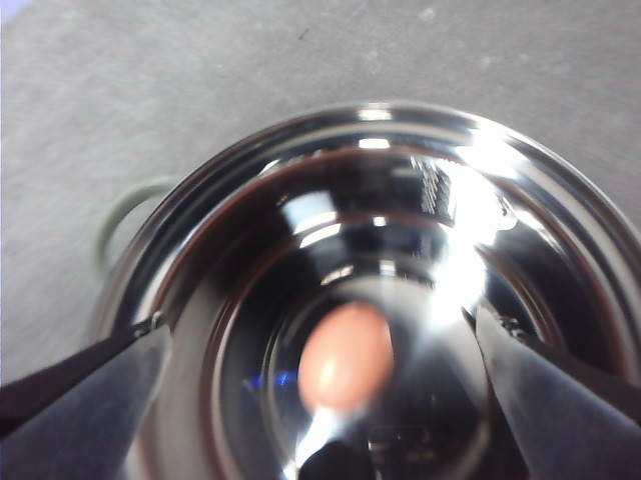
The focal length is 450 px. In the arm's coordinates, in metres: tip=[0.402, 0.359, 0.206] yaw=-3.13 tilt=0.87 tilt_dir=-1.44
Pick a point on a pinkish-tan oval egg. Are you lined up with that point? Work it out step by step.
Pinkish-tan oval egg: at (346, 356)
Going straight down, the gripper lands at: (354, 387)
Gap right in the image ≈ -0.004 m
Gap up in the image ≈ 0.013 m
Image right, in the arm's axes = (cos(yaw), sin(yaw)) = (cos(-3.13), sin(-3.13)) = (-1.000, -0.012)
Image up, in the arm's axes = (-sin(yaw), cos(yaw)) = (0.012, -1.000)
Move = gap right × image right + gap up × image up = -0.004 × (-1.000, -0.012) + 0.013 × (0.012, -1.000) = (0.004, -0.013) m
Target = tip + move = (0.402, 0.359) + (0.004, -0.013) = (0.406, 0.346) m
Distance to move = √(0.004² + (-0.013)²) = 0.014 m
Lined up (within 0.02 m)? 0.014 < 0.02, so yes
